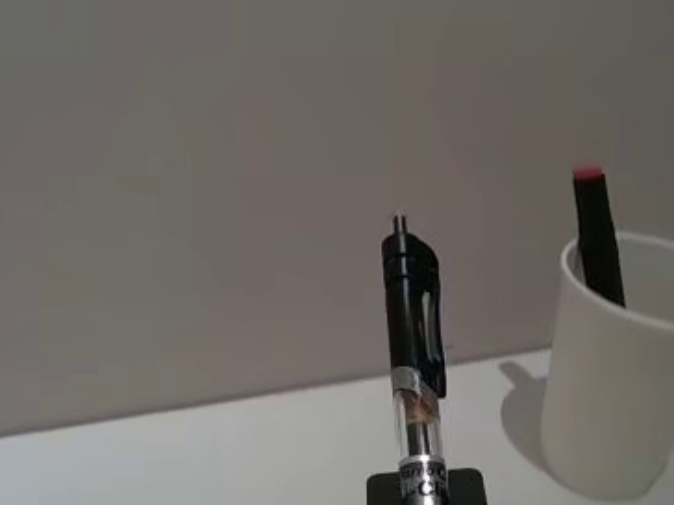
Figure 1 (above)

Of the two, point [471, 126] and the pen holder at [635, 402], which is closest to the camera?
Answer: pen holder at [635, 402]
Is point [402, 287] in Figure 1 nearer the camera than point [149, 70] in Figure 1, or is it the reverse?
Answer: point [402, 287] in Figure 1
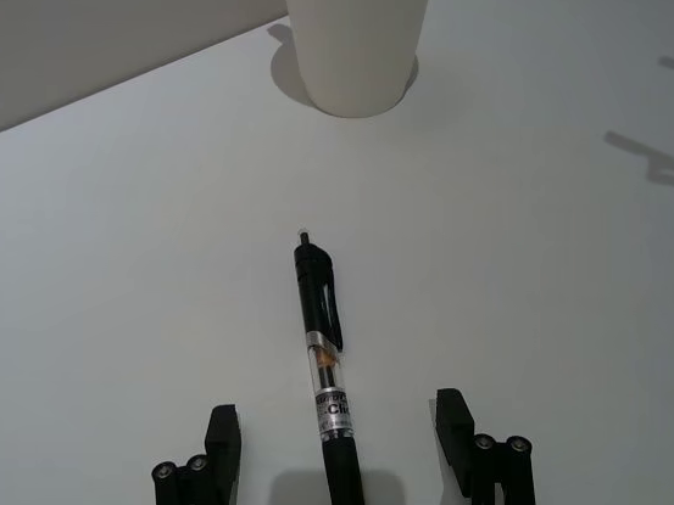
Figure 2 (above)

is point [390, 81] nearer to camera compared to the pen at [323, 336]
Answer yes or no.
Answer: No
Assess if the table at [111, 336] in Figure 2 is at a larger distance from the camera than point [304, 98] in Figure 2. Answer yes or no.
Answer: No
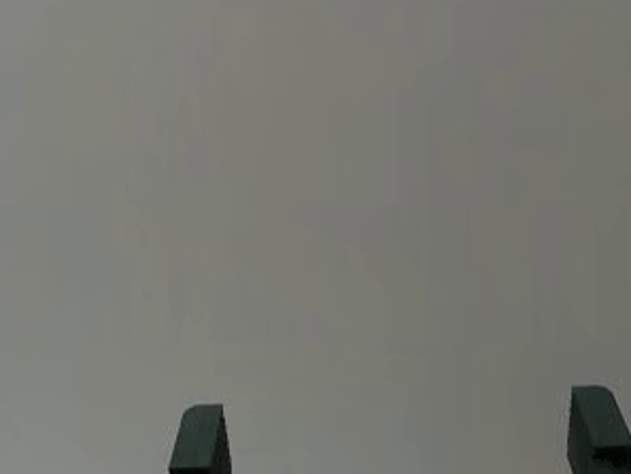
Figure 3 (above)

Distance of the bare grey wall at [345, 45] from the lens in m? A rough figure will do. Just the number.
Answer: 0.26
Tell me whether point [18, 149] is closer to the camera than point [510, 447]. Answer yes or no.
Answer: No
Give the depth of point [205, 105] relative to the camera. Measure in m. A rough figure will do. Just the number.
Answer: 0.30
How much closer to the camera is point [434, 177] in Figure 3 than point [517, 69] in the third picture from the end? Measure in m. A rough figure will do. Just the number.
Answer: 0.09
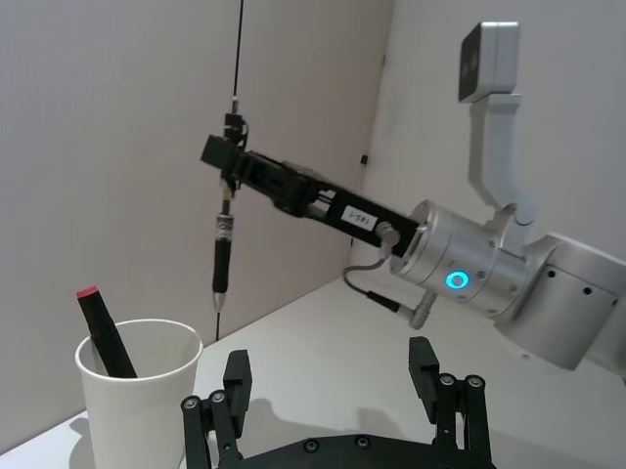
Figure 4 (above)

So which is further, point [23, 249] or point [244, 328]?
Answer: point [244, 328]
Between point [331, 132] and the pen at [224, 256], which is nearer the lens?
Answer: pen at [224, 256]
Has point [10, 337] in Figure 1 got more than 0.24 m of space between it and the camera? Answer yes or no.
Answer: Yes
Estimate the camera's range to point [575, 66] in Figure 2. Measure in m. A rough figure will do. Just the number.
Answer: 0.31
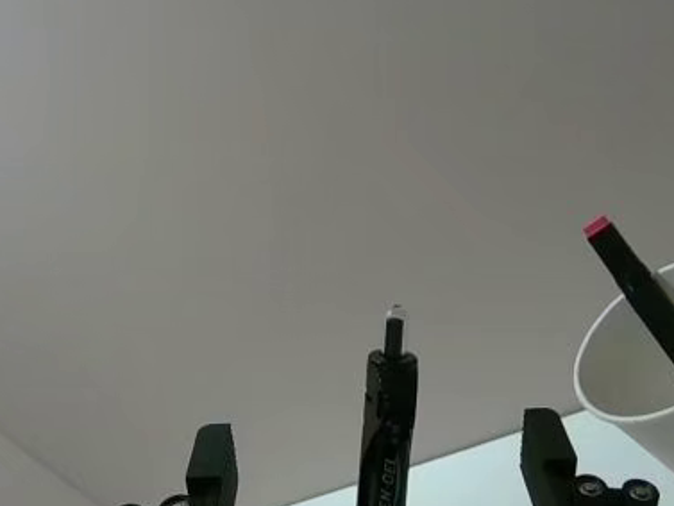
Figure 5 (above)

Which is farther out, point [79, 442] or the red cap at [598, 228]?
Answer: point [79, 442]
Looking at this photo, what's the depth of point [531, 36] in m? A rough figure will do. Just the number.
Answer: 0.32
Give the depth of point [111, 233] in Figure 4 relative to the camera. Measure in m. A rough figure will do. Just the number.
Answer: 0.35
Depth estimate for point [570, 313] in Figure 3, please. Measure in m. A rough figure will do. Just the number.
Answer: 0.25
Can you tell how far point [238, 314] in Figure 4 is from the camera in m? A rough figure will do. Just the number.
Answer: 0.55
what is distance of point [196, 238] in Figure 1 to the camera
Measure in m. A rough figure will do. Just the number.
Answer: 0.34
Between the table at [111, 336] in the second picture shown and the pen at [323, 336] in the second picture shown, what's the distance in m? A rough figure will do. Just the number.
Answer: 0.09
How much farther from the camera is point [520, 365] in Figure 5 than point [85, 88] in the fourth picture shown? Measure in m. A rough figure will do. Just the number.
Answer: 0.16
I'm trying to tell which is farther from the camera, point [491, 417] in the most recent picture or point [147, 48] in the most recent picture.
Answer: point [491, 417] in the most recent picture
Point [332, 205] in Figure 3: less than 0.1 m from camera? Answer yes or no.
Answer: No
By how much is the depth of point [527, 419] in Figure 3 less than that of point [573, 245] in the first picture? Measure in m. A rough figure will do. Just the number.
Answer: 0.07
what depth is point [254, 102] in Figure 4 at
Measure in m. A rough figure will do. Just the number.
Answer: 0.48
